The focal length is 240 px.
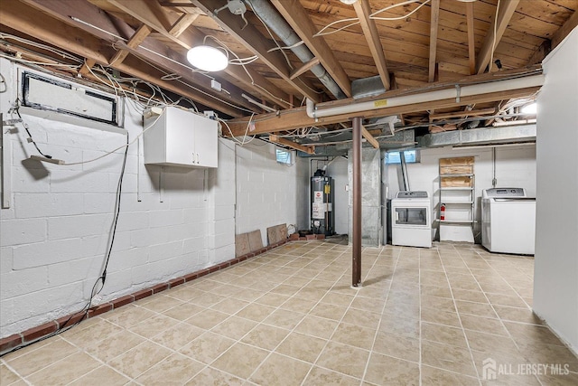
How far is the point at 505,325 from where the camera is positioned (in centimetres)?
216

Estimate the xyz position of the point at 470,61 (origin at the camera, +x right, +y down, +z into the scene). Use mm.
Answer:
(1698, -1228, 2270)

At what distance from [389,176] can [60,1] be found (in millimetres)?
6153

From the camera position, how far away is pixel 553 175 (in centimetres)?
202

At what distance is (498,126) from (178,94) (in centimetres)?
540

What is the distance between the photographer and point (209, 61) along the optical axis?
1972 millimetres

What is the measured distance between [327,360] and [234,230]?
2770mm

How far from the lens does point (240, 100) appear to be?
10.7ft

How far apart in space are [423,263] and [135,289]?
13.7 feet

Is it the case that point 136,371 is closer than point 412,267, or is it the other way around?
point 136,371

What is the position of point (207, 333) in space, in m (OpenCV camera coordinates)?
(-0.70, 1.20, 2.08)

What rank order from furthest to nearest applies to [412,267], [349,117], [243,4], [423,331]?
[412,267], [349,117], [423,331], [243,4]

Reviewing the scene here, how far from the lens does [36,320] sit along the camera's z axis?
2049mm

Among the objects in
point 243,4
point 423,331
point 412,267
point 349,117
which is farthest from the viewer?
point 412,267

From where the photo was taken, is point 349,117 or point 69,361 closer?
point 69,361

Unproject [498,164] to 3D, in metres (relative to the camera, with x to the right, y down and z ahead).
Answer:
(4.57, -0.63, 5.27)

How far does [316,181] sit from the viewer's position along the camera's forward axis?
247 inches

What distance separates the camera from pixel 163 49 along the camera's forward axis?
2225 mm

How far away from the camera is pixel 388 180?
6156mm

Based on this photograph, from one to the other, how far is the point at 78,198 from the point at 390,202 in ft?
18.4

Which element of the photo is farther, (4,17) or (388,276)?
(388,276)

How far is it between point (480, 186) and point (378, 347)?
5180 millimetres

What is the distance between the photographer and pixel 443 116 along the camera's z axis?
144 inches
